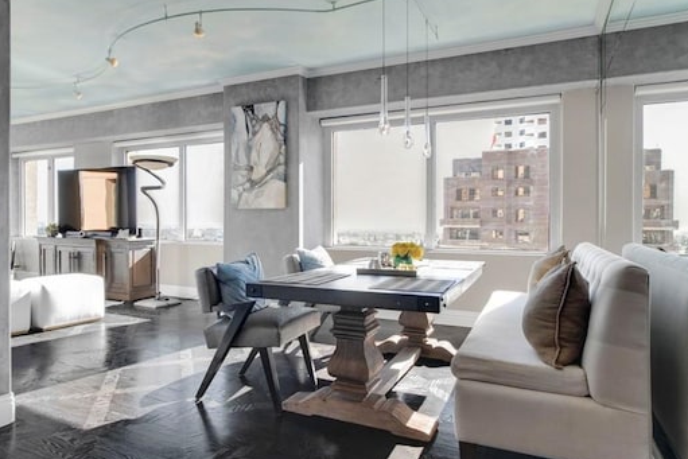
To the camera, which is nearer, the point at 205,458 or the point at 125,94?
the point at 205,458

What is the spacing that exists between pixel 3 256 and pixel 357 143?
143 inches

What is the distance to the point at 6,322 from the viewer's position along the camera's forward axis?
7.92ft

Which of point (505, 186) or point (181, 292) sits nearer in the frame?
point (505, 186)

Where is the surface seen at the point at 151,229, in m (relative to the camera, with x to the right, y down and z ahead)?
(-2.82, 0.00, 6.66)

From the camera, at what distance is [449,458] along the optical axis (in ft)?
6.92

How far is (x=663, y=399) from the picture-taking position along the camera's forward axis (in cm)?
201

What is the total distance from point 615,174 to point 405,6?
7.33 feet

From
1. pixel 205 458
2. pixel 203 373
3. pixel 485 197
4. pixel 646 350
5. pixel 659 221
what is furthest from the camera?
pixel 485 197

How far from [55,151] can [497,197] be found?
6855 millimetres

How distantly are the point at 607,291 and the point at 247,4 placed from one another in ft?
9.96

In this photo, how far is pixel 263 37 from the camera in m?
4.04

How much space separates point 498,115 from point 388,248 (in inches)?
69.0

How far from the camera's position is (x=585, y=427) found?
180cm

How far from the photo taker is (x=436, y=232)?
4.85 meters

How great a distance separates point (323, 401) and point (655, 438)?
1560 millimetres

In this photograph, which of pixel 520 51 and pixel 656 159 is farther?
pixel 520 51

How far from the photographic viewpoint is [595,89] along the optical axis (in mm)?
4065

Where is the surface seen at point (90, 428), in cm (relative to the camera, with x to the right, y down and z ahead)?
(-129, 102, 233)

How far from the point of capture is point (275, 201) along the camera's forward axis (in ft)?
16.5

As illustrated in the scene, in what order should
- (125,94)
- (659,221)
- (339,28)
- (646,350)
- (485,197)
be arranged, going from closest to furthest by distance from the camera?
1. (646,350)
2. (659,221)
3. (339,28)
4. (485,197)
5. (125,94)

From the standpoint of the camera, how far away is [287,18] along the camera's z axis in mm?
3659

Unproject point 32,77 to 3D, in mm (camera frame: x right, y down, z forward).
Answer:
(-3509, -1717, 5078)
